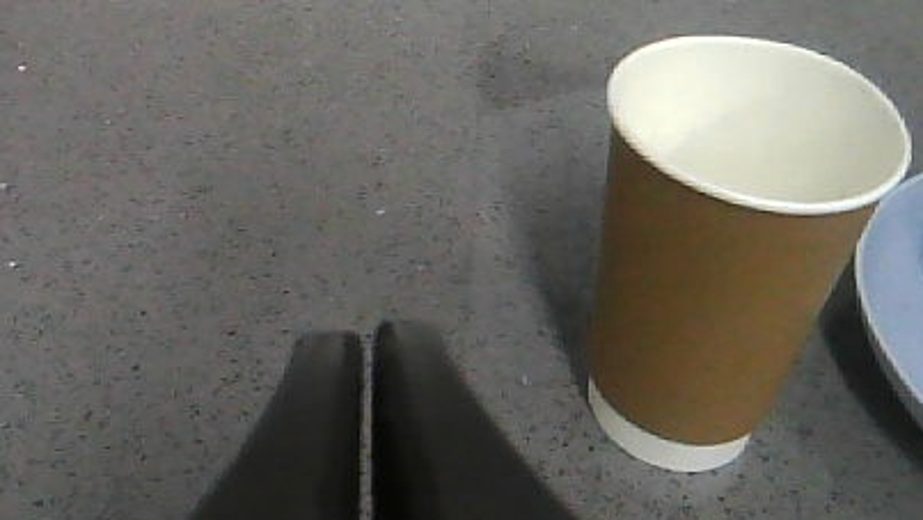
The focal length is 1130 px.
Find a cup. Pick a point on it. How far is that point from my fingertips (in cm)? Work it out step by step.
Where the fingertips would meet: at (358, 398), depth ≈ 12.0 cm
Cup: at (759, 152), depth ≈ 38.0 cm
Ahead = object depth - fingertip depth = 38.0 - 12.0 = 26.0 cm
Right of the fingertips ≈ 13.5 cm
Down from the fingertips ≈ -1.8 cm
Straight-line distance = √(ahead² + right² + down²) = √(26.0² + 13.5² + (-1.8)²) = 29.4 cm
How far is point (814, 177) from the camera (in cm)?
36.3
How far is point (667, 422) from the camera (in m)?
0.375
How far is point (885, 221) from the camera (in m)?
0.459
